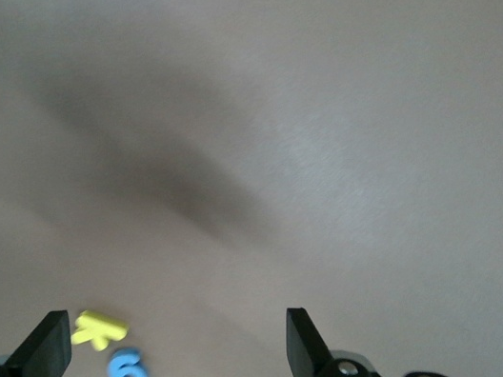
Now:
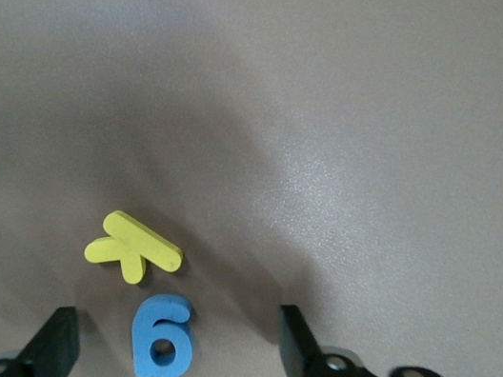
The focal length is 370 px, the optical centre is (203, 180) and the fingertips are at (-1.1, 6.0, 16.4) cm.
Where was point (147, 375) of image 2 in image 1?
out of view
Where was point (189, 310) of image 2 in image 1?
[138, 355]
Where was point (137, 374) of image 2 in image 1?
out of view
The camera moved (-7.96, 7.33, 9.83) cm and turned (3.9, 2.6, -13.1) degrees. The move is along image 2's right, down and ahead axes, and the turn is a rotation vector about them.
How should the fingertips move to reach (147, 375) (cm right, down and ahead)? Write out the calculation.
In image 1: out of view, so can't triangulate
Depth by eye ≈ 14.4 cm
Right of the camera = (x - centre x) × depth / focal length = (147 - 203) × 14.4 / 370 = -2.2 cm
Down from the camera = (y - centre y) × depth / focal length = (375 - 180) × 14.4 / 370 = 7.6 cm
Offset = (right, down, depth) - fingertips = (-2.2, 7.6, 14.4) - (-1.1, 6.0, 16.4) = (-1.1, 1.6, -2.0) cm
Between the fingers? maybe
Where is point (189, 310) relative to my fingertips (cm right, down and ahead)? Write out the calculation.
In image 1: (138, 355)
Lens distortion: small
With the camera's turn undone = (138, 355) rotated by (-3.9, -2.6, 13.1) degrees = (75, 366)
Disparity in x = 75 - 189 = -114 px
Pixels from centre = 75 - 203 = -128 px
Depth = (focal length × move right - pixels from centre × move ahead) / disparity = (370 × (-7.96) - (-128) × 9.83) / (-114) = (-2945.2 - (-1258.24)) / (-114) = -1686.96 / (-114) = 14.8 cm
Right of the camera = (x - centre x) × depth / focal length = (189 - 203) × 14.8 / 370 = -0.6 cm
Down from the camera = (y - centre y) × depth / focal length = (310 - 180) × 14.8 / 370 = 5.2 cm
Offset = (right, down, depth) - fingertips = (-0.6, 5.2, 14.8) - (-1.1, 6.0, 16.4) = (0.5, -0.8, -1.6) cm
Between the fingers? yes
